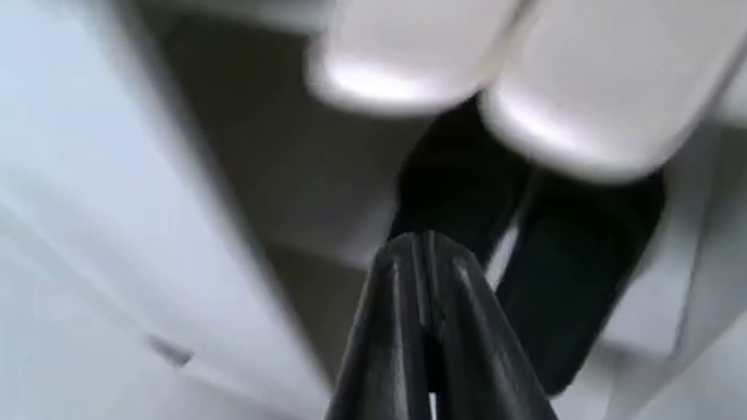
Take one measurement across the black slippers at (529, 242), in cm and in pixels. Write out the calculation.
Physical size ≈ 21.1 cm
Endpoints: (401, 176), (622, 291)
Size in the image = √((622 − 401)² + (291 − 176)²) = 249 px
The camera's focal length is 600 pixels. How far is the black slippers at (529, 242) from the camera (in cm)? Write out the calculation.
Distance = focal length × physical size ÷ size in the image = 600 × 21.1 ÷ 249 = 50.8 cm
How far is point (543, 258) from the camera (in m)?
0.485
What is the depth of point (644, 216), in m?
0.504
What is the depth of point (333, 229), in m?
0.560
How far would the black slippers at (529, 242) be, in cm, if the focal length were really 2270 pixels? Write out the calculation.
Distance = focal length × physical size ÷ size in the image = 2270 × 21.1 ÷ 249 = 192.4 cm
